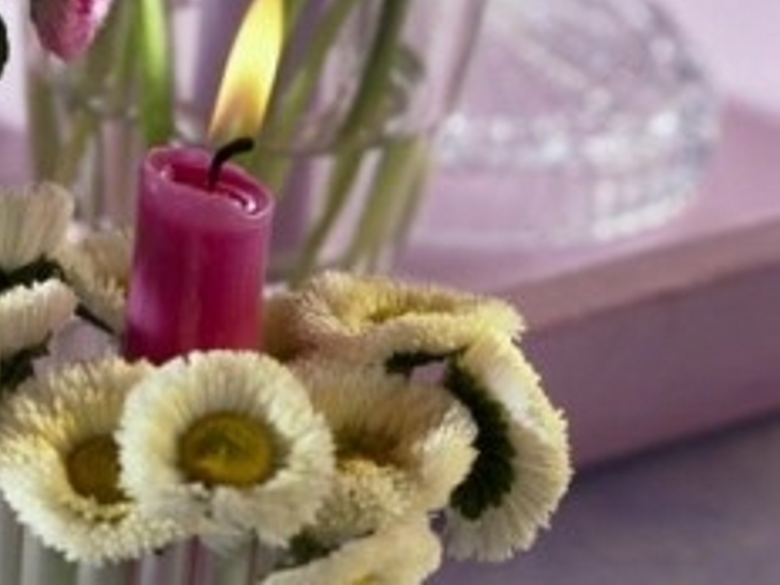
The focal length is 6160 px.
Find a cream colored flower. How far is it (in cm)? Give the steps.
Location: (388, 317)
Opposite edges: (274, 317), (522, 321)
Size in the image = √((522 - 274)² + (321 - 317)²) = 248 px
Actual size ≈ 4.2 cm
Distance from the camera = focal length · actual size / size in the image = 6160 · 4.2 / 248 = 104.3 cm
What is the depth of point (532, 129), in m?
1.38
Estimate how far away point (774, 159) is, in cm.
138.2
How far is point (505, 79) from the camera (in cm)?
141.6
